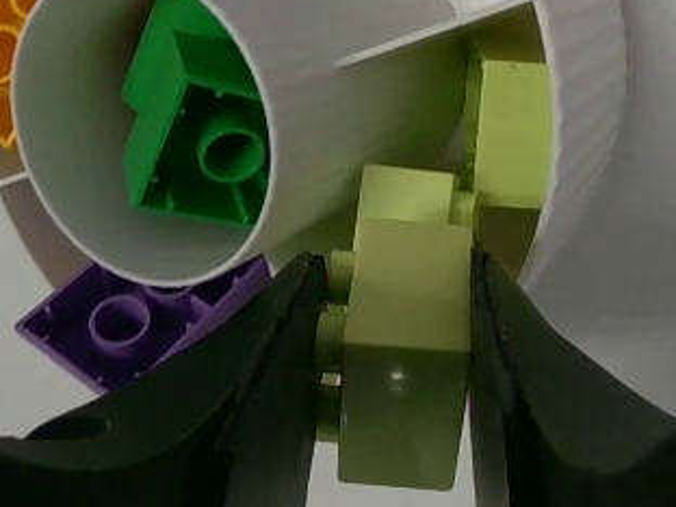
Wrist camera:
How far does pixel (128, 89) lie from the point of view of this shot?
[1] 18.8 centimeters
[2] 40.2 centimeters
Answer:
1
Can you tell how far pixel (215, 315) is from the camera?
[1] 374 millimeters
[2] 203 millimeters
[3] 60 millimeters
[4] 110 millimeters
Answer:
2
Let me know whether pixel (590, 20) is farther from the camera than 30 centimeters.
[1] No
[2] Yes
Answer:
1
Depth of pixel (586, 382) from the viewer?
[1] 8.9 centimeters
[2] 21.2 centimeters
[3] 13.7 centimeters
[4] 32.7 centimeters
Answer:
1
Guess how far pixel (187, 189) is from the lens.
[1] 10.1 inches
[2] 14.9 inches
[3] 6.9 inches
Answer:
3
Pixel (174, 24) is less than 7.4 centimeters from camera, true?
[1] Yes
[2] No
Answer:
2
